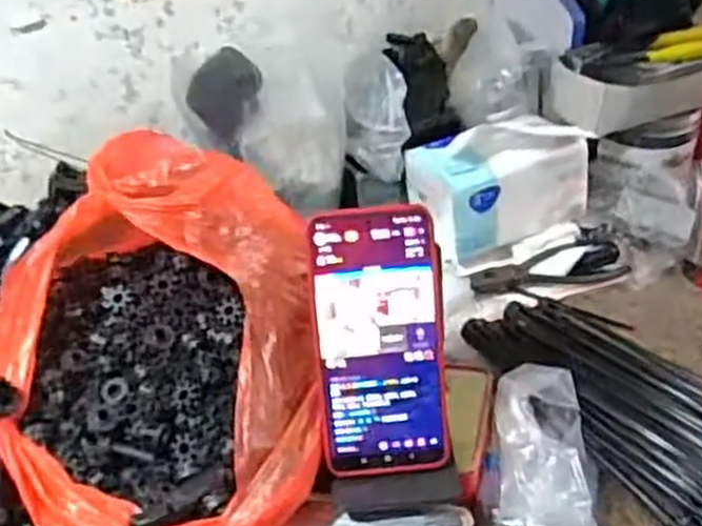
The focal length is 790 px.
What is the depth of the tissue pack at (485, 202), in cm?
72.9
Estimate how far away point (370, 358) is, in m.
0.48
